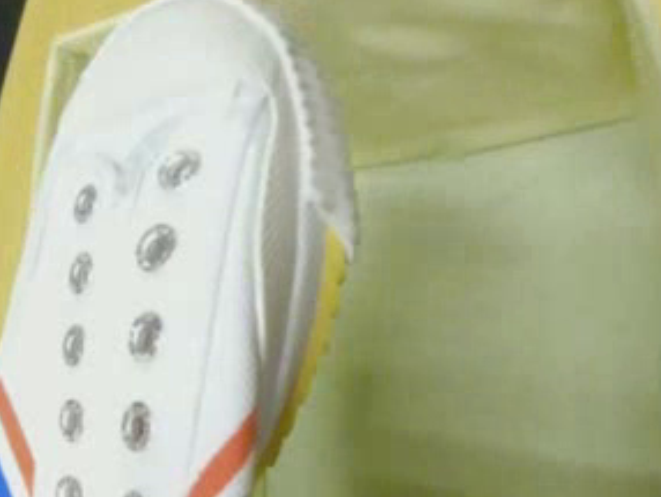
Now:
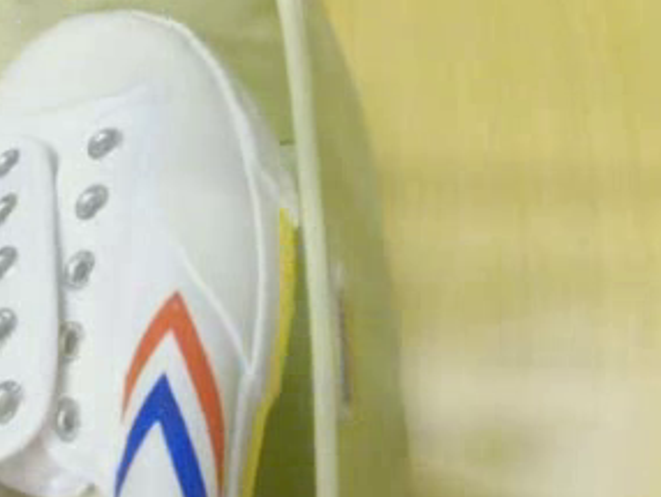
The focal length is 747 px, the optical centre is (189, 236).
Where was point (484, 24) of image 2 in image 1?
out of view
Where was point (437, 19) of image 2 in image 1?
out of view
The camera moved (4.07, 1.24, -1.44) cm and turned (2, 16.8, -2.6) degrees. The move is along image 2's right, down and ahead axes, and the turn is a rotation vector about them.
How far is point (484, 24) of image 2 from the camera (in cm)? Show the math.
Same point in image 1: out of view, so can't triangulate
Estimated depth ≈ 34.0 cm
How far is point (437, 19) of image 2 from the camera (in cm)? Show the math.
Same point in image 1: out of view, so can't triangulate
Estimated depth ≈ 35.1 cm
